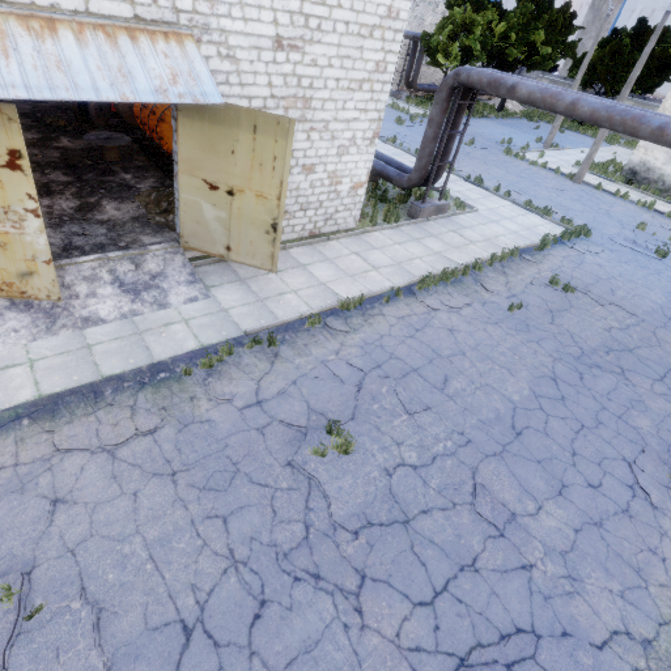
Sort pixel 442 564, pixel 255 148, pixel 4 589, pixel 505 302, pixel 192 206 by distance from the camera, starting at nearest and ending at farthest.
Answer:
1. pixel 4 589
2. pixel 442 564
3. pixel 255 148
4. pixel 192 206
5. pixel 505 302

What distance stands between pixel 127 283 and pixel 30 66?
15.3 ft

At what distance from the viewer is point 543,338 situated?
1164cm

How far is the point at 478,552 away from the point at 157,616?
15.0 ft

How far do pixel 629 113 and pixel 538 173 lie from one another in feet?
54.3

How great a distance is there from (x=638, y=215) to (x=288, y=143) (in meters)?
21.7

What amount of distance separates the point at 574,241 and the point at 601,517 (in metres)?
13.3

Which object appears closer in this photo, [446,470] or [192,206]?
[446,470]

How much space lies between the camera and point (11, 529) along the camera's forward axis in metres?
5.60

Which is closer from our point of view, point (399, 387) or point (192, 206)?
point (399, 387)

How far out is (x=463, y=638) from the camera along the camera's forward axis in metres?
5.85

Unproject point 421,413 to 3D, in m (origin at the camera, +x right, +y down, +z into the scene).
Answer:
(1.72, 1.55, 8.68)

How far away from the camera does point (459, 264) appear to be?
1409 centimetres

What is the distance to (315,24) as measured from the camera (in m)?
9.51

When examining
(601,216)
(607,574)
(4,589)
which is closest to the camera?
(4,589)

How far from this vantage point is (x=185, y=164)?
947cm

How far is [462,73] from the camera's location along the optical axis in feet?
43.2

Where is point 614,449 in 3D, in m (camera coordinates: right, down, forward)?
(5.63, 2.27, 8.99)

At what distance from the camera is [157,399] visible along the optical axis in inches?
301

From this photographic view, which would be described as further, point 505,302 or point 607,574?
point 505,302

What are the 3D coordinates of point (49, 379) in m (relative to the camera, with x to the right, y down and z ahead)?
(-5.25, 0.80, 7.48)

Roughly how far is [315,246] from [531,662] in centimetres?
1068

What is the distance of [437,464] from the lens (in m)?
7.82
